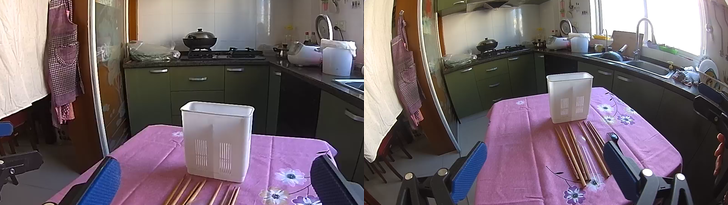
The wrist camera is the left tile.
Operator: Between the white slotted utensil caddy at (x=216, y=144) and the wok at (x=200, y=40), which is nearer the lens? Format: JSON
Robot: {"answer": "white slotted utensil caddy"}
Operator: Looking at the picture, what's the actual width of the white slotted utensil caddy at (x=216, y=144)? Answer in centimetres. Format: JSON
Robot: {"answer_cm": 14.1}
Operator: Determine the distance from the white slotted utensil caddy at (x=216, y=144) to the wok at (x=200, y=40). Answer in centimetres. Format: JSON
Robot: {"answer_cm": 173.2}
